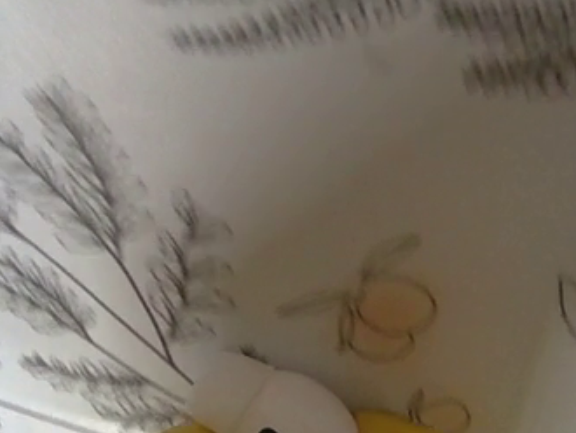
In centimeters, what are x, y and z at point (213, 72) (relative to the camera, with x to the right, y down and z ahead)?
(-0.7, -1.4, 6.7)

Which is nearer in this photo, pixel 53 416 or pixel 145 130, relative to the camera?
pixel 145 130

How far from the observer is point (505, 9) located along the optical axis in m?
0.061

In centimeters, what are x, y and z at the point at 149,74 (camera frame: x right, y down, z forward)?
(-1.4, -1.4, 6.8)

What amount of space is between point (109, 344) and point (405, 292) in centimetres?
3.9

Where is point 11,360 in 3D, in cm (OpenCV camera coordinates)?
(-3.8, 2.0, 9.4)

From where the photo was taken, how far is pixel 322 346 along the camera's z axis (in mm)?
86

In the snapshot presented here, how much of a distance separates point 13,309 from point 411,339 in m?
0.051

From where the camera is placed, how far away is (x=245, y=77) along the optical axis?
0.219 feet

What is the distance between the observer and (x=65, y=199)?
0.254 feet

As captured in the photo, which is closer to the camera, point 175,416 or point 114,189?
point 114,189

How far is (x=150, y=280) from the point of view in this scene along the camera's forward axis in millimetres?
83

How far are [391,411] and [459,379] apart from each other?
0.034ft

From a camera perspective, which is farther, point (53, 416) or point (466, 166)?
point (53, 416)

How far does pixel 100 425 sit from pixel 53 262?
1.17 inches

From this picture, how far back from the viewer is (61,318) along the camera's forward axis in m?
0.088

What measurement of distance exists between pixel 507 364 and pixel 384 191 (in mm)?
29

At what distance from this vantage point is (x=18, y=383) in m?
0.096

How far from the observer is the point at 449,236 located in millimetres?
75

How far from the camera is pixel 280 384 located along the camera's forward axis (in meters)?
0.085

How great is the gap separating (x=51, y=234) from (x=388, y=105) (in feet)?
0.139
